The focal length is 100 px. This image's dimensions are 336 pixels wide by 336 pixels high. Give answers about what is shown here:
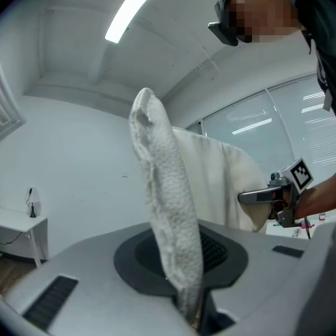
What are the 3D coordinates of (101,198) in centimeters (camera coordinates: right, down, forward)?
(-103.0, 47.2, 142.8)

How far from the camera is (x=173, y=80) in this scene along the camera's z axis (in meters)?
1.98

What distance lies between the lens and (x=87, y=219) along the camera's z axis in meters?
1.23

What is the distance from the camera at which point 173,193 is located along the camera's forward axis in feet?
0.27

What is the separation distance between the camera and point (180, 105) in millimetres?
2237

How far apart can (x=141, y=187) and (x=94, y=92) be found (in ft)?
7.27

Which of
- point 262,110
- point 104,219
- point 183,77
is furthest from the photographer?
point 183,77

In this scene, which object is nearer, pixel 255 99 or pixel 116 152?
pixel 255 99

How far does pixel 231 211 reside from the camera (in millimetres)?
158

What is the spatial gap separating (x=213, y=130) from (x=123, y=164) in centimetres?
164.2

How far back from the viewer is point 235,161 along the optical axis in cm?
20.1

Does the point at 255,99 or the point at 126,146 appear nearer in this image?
the point at 255,99

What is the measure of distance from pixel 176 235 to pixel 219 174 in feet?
0.45

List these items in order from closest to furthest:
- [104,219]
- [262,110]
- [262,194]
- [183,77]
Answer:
1. [262,194]
2. [262,110]
3. [104,219]
4. [183,77]

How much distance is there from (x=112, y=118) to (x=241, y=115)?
2189mm

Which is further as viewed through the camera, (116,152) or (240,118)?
(116,152)

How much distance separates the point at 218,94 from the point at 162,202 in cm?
216.2

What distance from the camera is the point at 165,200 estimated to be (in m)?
0.08

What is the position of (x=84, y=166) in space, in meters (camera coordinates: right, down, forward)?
(-1.279, -0.027, 1.350)

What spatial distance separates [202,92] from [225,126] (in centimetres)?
104.0

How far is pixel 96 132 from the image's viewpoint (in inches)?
60.17

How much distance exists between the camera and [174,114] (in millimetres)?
2378

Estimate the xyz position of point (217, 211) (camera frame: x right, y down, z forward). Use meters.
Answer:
(0.078, 0.071, 0.146)
